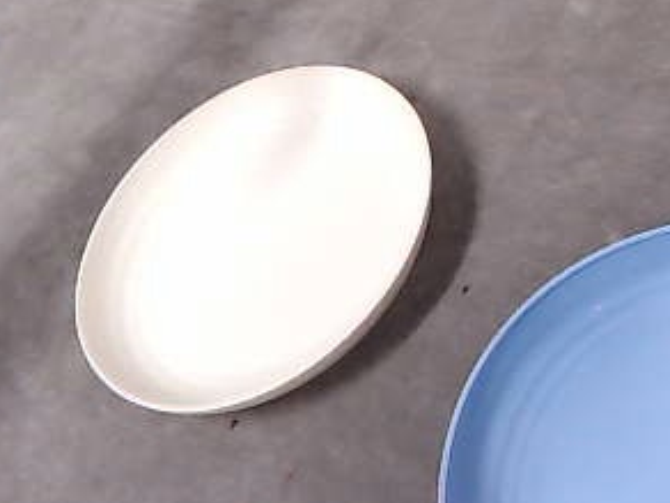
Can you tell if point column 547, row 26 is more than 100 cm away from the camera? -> No
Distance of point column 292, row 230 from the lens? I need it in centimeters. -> Approximately 51.3 cm
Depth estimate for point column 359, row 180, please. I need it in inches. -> Approximately 19.9 in
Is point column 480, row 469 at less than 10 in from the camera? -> No
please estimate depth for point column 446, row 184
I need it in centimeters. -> Approximately 49.2 cm
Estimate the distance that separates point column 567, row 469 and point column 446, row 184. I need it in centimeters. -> Approximately 15.8 cm
